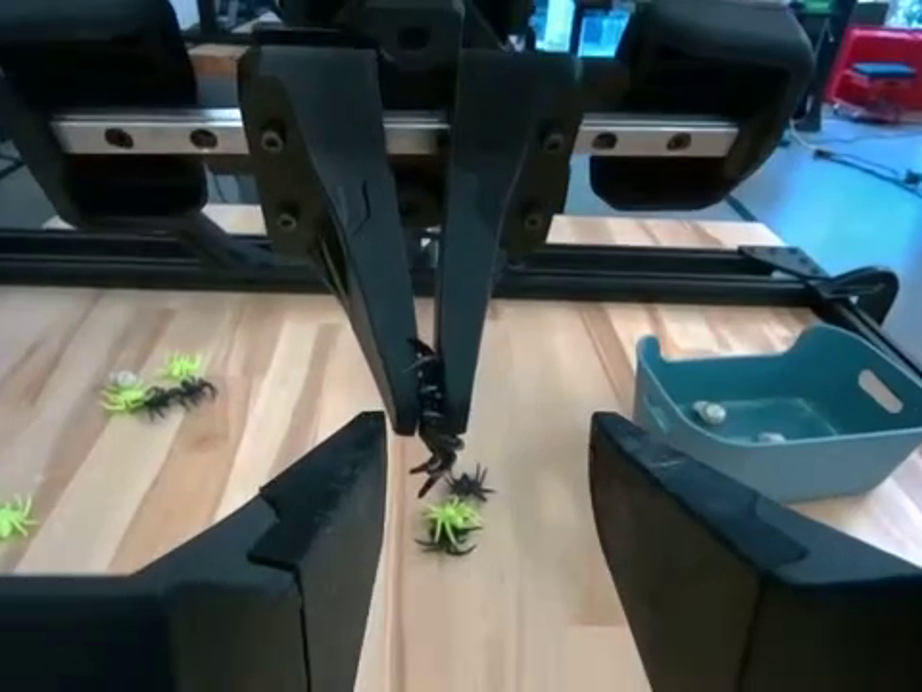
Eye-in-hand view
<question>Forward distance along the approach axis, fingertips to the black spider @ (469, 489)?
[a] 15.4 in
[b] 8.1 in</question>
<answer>b</answer>
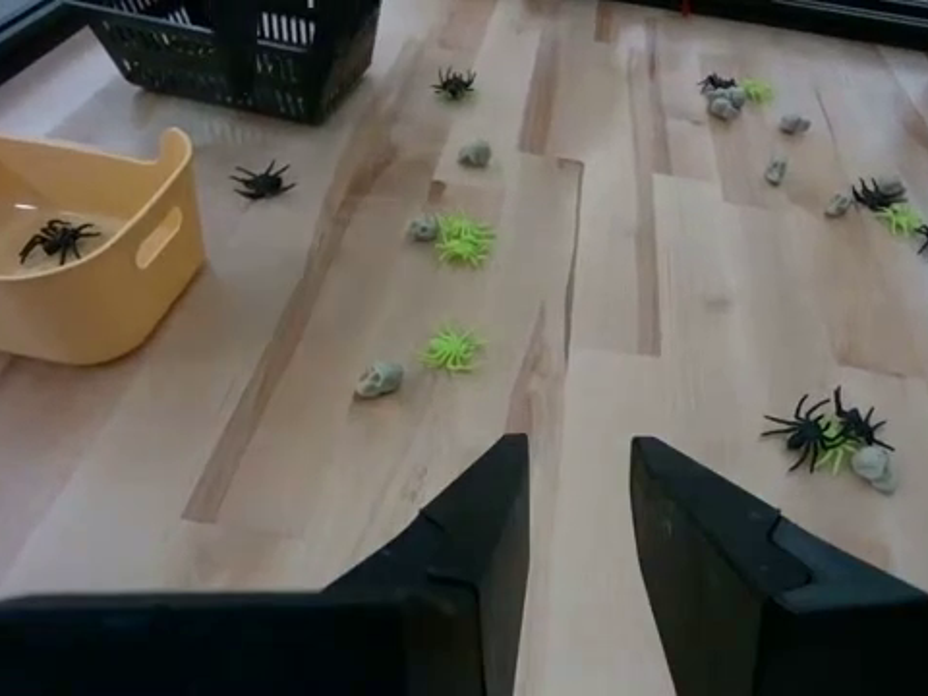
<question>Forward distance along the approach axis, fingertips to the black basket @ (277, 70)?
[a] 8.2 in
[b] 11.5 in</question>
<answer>b</answer>
